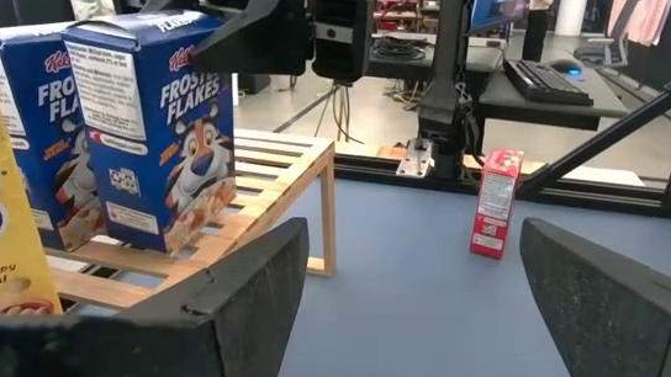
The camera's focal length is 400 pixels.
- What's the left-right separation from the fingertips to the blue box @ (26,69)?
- 187 mm to the left.
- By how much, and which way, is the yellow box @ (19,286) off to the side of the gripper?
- 145 mm to the left.
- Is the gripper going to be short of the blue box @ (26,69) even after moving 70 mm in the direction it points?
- Yes.
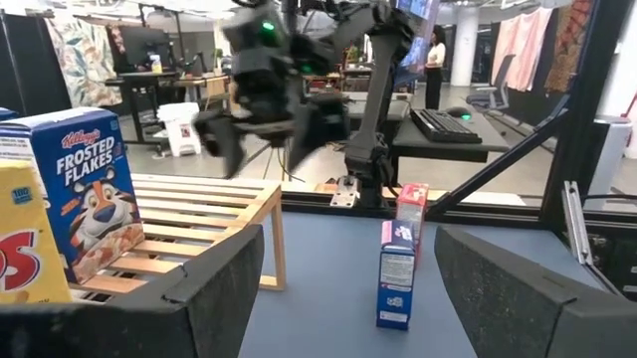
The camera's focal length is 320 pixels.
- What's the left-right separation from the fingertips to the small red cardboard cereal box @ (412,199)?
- 128 mm to the right.
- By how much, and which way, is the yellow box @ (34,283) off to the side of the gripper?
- 146 mm to the left.
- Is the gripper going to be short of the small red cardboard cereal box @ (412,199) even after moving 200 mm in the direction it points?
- Yes.
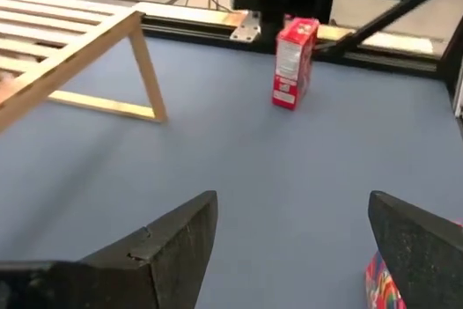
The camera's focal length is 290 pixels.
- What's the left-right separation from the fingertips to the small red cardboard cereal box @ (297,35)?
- 31 mm to the right.
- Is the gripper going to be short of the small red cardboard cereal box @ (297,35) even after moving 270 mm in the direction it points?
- Yes.
